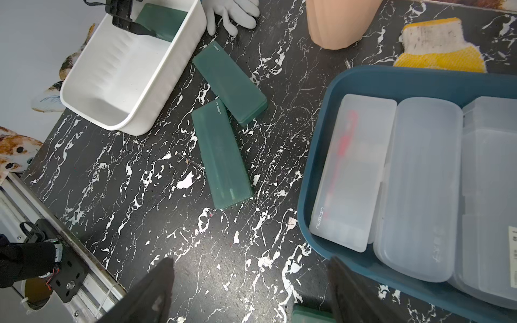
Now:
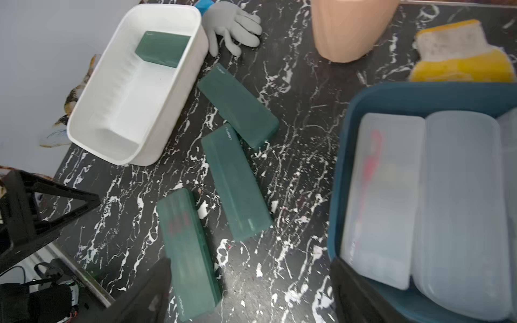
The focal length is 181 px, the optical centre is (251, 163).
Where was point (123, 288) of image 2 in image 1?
[107, 249]
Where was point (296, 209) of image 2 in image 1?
[275, 183]
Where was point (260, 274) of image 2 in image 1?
[237, 241]
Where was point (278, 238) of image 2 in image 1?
[257, 209]
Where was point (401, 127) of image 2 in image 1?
[375, 109]
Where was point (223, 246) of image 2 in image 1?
[205, 214]
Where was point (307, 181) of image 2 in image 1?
[289, 158]
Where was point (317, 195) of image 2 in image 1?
[297, 172]
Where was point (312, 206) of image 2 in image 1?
[291, 181]
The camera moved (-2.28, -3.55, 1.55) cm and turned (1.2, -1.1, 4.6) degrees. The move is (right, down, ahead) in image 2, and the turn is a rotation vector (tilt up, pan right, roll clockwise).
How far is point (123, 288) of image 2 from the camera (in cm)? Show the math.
In image 1: (107, 249)
Lens distortion: small, but non-square pixels can throw off triangulation
Depth by eye ≈ 36.3 cm
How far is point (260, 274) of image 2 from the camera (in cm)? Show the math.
In image 1: (237, 241)
Lens distortion: small, but non-square pixels can throw off triangulation
Depth by eye ≈ 29.8 cm
